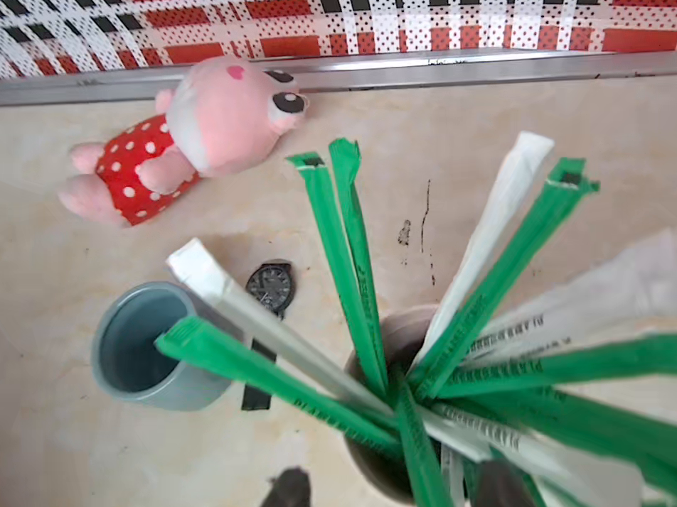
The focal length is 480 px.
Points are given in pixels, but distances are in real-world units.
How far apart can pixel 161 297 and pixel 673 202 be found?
1.310 ft

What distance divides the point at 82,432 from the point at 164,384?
0.447 feet

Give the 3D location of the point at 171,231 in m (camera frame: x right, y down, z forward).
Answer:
(-0.150, -0.021, 0.460)

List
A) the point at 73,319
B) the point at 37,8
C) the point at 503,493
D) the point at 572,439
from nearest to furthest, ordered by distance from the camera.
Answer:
the point at 503,493, the point at 572,439, the point at 73,319, the point at 37,8

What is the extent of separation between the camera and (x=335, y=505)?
34.1 cm

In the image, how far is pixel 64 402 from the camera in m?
0.422

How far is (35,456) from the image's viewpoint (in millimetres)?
411

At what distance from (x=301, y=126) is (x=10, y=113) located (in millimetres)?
345

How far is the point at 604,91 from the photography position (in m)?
0.405

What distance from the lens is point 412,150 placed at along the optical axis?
0.431 meters

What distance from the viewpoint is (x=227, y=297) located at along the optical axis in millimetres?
193

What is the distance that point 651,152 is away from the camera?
1.230 ft

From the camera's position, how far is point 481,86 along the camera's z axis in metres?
0.441

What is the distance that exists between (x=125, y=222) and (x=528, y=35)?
1.356ft

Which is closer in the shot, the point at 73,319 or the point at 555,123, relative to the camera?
the point at 555,123

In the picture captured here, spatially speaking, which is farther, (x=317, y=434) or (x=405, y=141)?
(x=405, y=141)

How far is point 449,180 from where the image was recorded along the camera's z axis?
41.2 centimetres

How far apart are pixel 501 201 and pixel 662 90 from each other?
12.51 inches

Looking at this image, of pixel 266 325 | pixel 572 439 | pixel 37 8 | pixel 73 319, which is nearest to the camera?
pixel 572 439

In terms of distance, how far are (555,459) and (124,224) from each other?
0.385m

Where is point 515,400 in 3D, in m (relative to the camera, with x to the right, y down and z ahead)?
(0.083, 0.063, 0.215)

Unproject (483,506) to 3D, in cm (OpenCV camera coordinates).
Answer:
(2.8, 4.4, 8.8)

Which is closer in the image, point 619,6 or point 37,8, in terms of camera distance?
point 619,6
